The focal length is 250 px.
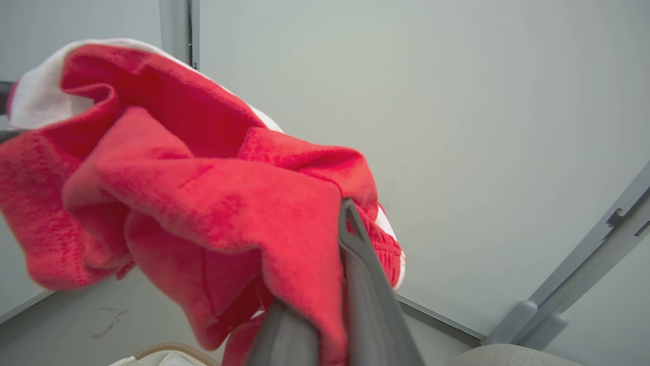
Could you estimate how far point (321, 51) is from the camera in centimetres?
51.2

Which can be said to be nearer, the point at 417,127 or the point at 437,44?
the point at 437,44

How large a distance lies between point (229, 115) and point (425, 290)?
2.202ft

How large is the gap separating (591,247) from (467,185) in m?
0.26

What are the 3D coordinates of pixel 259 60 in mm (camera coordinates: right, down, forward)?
(-150, -284, 571)

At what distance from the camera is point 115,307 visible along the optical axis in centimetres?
56.3

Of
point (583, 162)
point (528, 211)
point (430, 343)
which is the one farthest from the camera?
point (430, 343)

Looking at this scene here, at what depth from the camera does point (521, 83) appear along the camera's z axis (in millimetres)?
410

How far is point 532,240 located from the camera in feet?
1.62

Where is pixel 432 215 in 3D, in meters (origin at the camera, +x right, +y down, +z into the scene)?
(0.243, 0.074, 0.558)

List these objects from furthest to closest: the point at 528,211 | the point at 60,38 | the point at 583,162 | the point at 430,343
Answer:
the point at 430,343 → the point at 528,211 → the point at 583,162 → the point at 60,38

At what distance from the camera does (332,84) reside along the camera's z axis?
0.53 metres

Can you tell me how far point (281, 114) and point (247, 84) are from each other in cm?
11.6

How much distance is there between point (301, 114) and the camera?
1.926 ft

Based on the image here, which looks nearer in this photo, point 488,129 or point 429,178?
point 488,129

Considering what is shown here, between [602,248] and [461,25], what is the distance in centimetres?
50.1

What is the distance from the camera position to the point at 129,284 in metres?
0.62

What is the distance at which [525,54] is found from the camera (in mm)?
391

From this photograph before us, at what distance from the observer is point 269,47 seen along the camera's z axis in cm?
54.9

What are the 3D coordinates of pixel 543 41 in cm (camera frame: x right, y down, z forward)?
(34.7, -22.4, 37.5)

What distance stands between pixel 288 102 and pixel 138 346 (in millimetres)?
625

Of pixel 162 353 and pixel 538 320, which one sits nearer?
pixel 162 353

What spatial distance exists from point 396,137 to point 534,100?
239 millimetres
